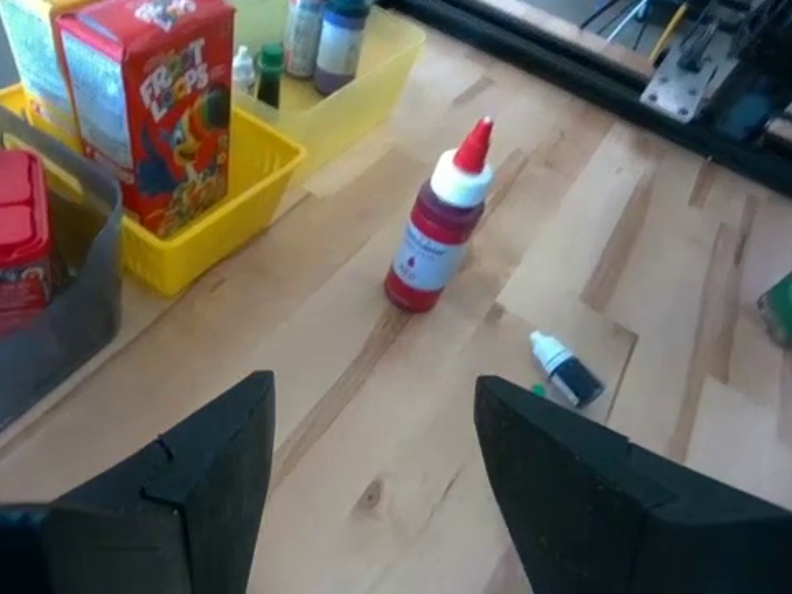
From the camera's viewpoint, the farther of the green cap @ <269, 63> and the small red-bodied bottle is the green cap.
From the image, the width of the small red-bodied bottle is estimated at 1.2 inches.
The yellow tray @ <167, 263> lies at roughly 10.2 inches from the camera.
